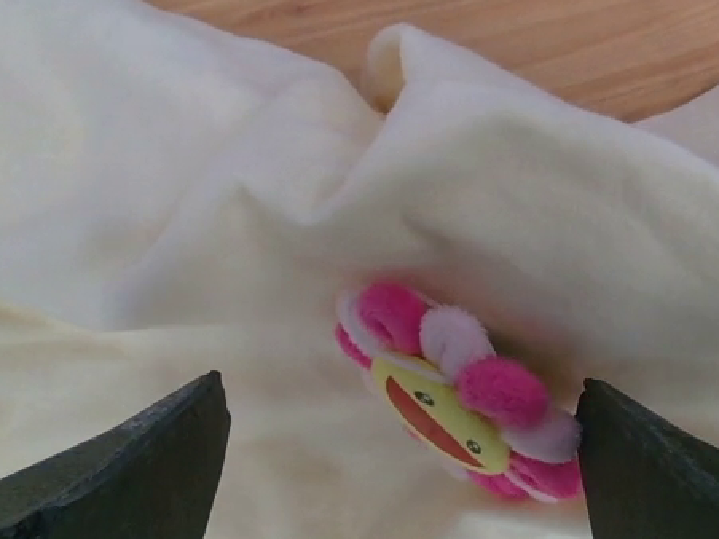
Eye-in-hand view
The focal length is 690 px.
How much distance separates the camera from the spot at (303, 397)? Use centimetres. -> 22.4 centimetres.
How distant is the spot at (72, 260) from the brooch at (455, 409)? Use centimetres. -> 13.2 centimetres.
How far away does the brooch at (455, 409) sit from the point where this was shot? Use centimetres. -> 14.6 centimetres.
Could you estimate how far the spot at (332, 477) is from the camera? Use centimetres. -> 22.9 centimetres.
Which has more distance from the camera: the spot at (549, 70) or the spot at (561, 365)? -> The spot at (549, 70).
What is the Euclidean distance between the spot at (477, 448) and the spot at (332, 477)? Use centimetres. -> 9.3 centimetres.
